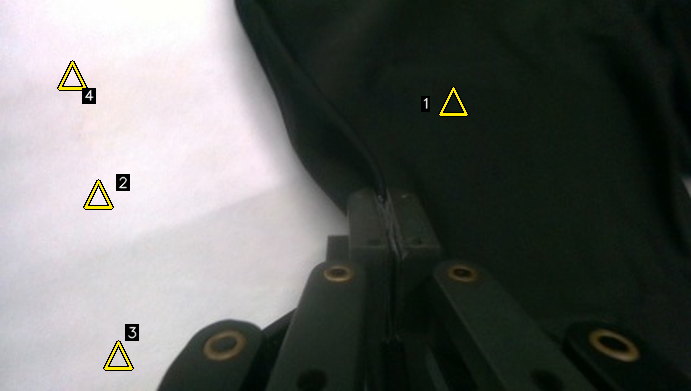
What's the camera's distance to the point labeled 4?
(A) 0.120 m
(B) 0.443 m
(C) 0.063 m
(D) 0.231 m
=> A
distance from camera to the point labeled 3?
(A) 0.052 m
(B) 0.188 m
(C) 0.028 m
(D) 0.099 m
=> D
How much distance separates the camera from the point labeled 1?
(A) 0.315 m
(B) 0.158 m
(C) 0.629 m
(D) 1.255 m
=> B
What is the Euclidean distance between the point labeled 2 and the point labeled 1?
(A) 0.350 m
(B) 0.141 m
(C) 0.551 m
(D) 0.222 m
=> B
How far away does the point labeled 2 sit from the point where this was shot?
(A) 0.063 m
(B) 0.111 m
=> B
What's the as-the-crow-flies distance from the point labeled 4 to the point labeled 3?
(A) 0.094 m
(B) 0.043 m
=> A
